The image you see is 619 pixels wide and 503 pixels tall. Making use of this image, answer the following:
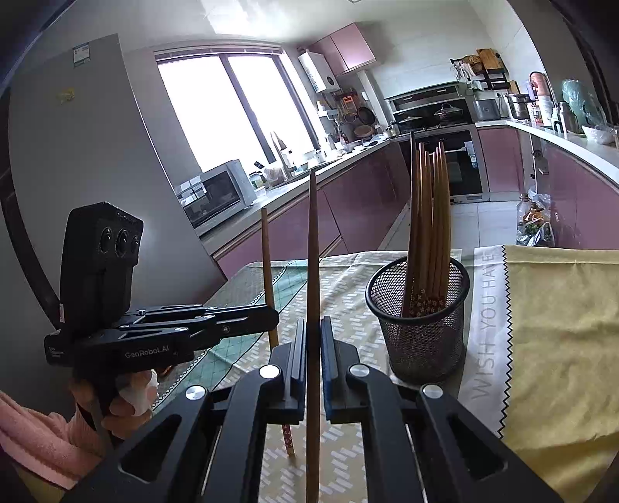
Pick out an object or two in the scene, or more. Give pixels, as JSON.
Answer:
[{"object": "mesh cup", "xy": [421, 340]}]

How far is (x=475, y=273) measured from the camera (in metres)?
0.28

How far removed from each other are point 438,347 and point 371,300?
0.233ft

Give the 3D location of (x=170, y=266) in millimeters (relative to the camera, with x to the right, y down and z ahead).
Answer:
(-407, -4, 601)

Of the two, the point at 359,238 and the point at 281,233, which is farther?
the point at 359,238

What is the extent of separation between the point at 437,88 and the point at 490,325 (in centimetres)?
276.1

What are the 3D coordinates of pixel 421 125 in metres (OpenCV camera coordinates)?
(1.124, -1.461, 1.921)

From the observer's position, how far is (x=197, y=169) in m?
1.28

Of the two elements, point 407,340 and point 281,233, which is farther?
point 281,233

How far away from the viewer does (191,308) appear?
0.18 meters

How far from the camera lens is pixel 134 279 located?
516 millimetres

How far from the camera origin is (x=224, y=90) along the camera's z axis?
1.47 meters

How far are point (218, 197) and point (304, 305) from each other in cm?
83.2

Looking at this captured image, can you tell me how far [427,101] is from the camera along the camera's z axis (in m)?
1.88

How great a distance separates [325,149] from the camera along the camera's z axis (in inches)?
90.14

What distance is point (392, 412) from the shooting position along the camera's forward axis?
5.9 cm

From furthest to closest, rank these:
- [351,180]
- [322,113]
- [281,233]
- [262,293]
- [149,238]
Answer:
[322,113]
[351,180]
[281,233]
[149,238]
[262,293]

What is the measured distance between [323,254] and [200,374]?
3.230 feet
